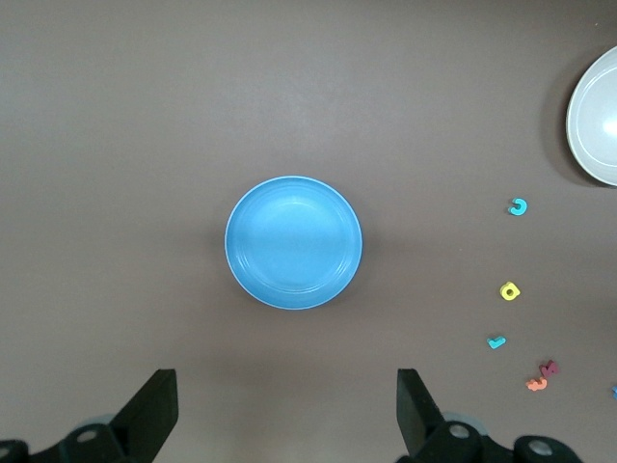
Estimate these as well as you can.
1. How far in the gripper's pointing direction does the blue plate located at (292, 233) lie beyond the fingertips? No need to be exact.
0.40 meters in the pointing direction.
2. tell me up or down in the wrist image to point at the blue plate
Move up in the image.
